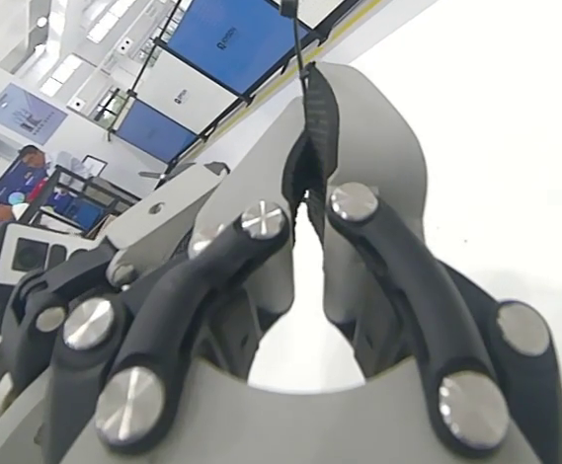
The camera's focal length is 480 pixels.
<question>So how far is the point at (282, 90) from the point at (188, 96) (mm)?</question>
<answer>1351 mm.</answer>
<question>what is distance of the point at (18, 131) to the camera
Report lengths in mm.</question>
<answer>5160 mm.</answer>
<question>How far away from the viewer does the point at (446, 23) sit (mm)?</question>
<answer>395 mm.</answer>
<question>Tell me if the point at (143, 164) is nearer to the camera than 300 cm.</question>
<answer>No.</answer>
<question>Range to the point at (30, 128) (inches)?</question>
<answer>203.9 in.</answer>
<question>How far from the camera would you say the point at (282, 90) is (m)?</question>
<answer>3.296 m.</answer>
